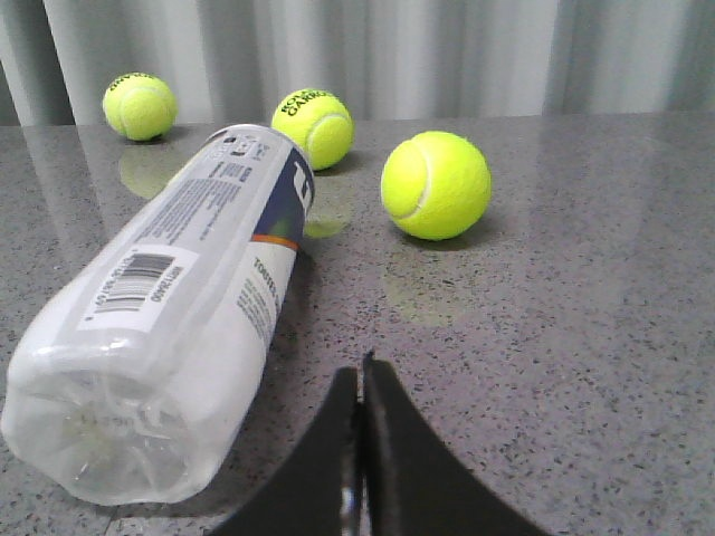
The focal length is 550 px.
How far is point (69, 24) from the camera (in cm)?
60.2
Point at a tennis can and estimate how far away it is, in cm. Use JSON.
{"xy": [186, 324], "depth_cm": 16.6}
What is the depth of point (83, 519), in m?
0.177
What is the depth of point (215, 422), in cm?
15.9
